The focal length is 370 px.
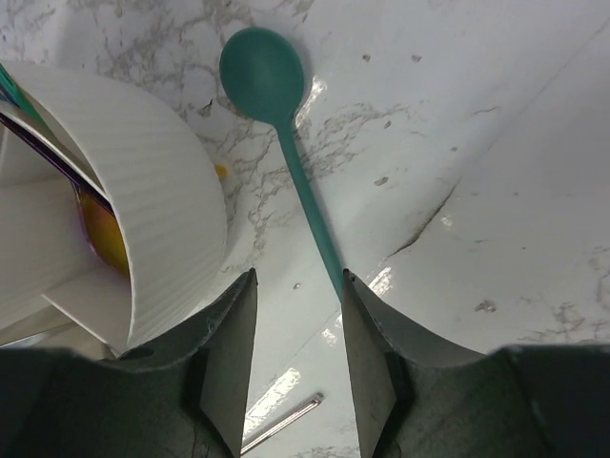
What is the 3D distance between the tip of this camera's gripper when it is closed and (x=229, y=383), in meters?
0.06

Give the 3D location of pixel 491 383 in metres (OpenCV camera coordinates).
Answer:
(0.020, 0.016, 0.039)

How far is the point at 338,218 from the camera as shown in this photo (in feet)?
0.67

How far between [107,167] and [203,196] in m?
0.05

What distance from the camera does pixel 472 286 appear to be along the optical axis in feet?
0.63

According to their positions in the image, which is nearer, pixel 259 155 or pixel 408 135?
pixel 408 135

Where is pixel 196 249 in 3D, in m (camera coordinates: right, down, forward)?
(-0.047, 0.009, 0.165)

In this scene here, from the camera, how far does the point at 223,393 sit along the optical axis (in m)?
0.09

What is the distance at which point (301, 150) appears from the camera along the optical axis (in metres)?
0.20

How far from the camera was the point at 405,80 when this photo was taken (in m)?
0.17

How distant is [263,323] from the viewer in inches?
9.31

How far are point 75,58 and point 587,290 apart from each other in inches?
12.15

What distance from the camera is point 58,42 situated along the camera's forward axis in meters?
0.22

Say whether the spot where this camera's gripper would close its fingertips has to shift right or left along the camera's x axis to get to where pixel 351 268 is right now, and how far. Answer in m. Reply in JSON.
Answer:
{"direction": "right", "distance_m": 0.029}

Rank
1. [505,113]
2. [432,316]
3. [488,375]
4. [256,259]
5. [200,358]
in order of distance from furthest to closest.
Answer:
[256,259] → [432,316] → [505,113] → [200,358] → [488,375]

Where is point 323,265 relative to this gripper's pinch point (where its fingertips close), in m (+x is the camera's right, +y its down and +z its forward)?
(0.014, 0.000, 0.065)

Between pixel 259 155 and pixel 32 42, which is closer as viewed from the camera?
pixel 259 155

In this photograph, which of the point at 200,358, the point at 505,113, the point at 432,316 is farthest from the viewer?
the point at 432,316

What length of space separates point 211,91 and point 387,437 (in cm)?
18.9

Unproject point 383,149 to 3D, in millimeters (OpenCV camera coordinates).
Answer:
(40, -40, 187)

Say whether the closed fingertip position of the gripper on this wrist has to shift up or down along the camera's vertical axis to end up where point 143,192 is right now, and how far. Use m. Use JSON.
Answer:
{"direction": "up", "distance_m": 0.034}

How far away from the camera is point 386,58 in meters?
0.17

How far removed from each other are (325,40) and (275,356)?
18.6 cm

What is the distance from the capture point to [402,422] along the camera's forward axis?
2.42 inches

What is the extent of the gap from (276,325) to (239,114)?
0.421 ft

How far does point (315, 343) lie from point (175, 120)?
149mm

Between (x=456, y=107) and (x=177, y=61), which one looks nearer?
(x=456, y=107)
